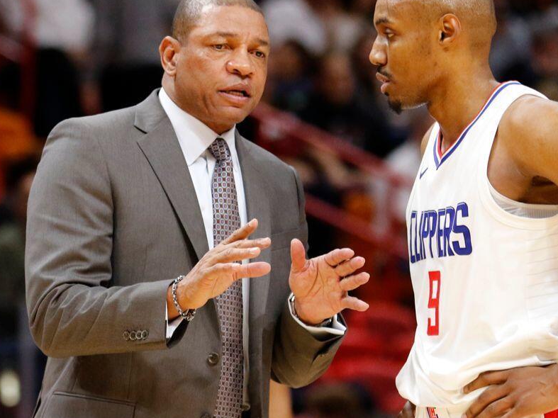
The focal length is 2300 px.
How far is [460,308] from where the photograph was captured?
678 centimetres

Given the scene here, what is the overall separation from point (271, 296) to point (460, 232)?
1275mm

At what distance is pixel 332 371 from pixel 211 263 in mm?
10049

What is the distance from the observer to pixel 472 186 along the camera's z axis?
675 cm

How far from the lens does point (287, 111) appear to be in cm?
1963

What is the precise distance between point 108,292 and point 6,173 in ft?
37.1

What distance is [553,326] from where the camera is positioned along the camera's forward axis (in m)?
6.63

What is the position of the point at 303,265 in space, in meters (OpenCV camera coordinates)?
(0.08, 0.18, 7.25)

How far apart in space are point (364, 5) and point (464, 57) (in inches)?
620

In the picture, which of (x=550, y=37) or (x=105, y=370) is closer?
(x=105, y=370)

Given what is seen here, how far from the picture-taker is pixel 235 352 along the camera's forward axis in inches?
298

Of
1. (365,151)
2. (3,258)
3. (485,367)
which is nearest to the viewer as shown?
(485,367)

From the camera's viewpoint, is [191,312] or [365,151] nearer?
[191,312]

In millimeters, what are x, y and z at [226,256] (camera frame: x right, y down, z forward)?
(-147, 135, 6459)

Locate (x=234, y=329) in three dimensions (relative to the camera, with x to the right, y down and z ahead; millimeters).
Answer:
(-147, 398, 7570)

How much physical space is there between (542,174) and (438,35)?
792mm

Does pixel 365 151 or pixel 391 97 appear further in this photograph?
pixel 365 151

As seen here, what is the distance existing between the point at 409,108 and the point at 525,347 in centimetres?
113

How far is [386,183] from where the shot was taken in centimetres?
1809

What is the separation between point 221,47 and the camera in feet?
25.2

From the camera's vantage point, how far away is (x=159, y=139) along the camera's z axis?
764cm

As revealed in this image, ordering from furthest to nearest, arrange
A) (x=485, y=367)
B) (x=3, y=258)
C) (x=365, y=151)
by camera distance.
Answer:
(x=365, y=151)
(x=3, y=258)
(x=485, y=367)

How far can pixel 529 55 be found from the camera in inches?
888
